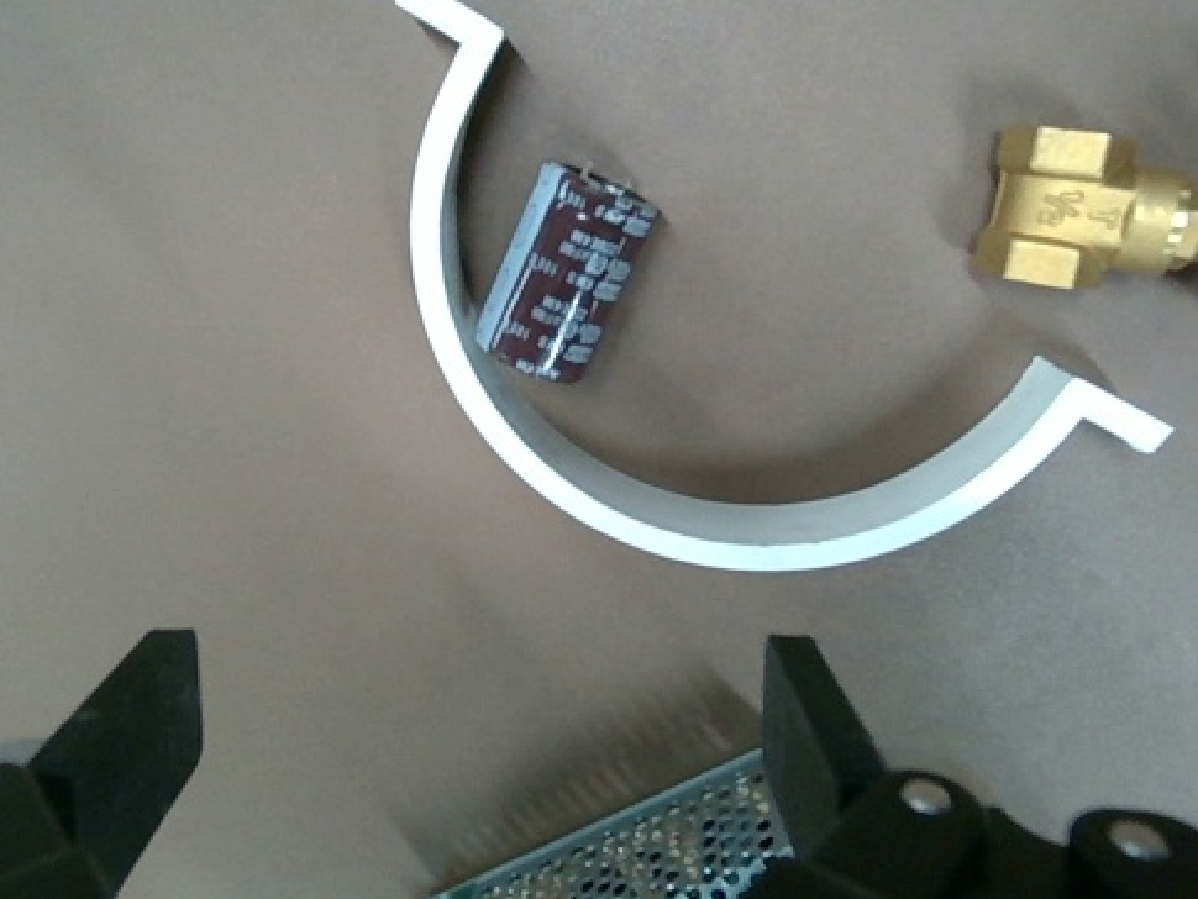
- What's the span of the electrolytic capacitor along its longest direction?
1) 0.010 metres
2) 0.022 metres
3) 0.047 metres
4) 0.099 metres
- 3
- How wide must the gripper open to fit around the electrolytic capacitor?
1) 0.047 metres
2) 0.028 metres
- 2
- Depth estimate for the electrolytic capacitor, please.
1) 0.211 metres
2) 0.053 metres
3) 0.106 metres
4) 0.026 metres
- 1
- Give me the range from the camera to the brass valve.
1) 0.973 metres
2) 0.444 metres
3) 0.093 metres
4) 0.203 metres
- 4
